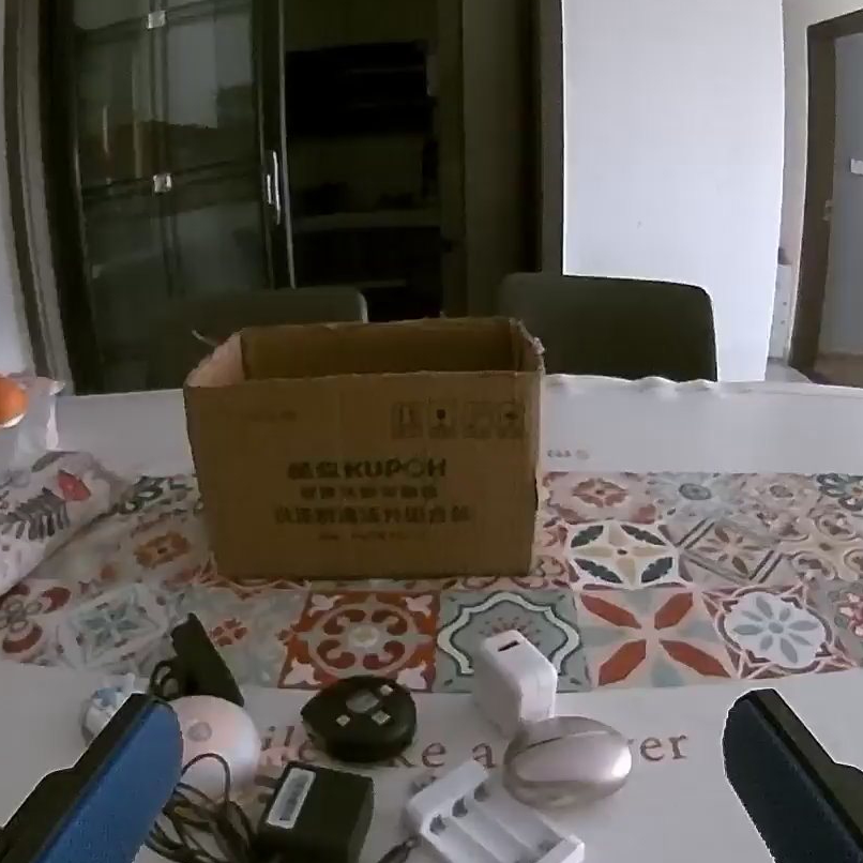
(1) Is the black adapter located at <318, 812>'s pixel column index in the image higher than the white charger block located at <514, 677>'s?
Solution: No
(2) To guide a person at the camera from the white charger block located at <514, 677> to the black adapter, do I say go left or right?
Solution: Left
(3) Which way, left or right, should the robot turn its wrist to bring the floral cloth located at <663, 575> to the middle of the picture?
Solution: Right
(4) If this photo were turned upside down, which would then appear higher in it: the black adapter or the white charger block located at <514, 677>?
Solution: The black adapter
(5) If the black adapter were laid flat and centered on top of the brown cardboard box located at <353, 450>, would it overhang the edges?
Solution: No
